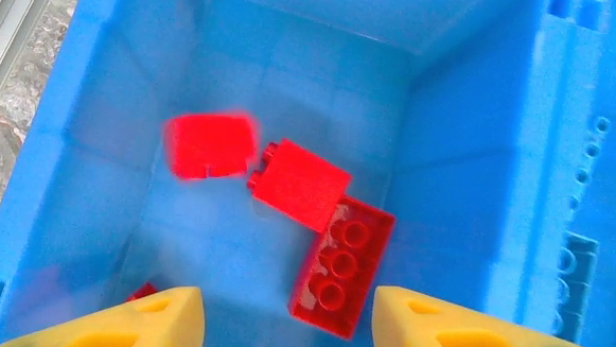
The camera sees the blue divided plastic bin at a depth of 230 millimeters.
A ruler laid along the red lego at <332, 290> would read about 64 millimeters.
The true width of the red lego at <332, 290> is 34 millimeters.
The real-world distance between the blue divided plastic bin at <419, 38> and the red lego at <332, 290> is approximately 143 millimeters.
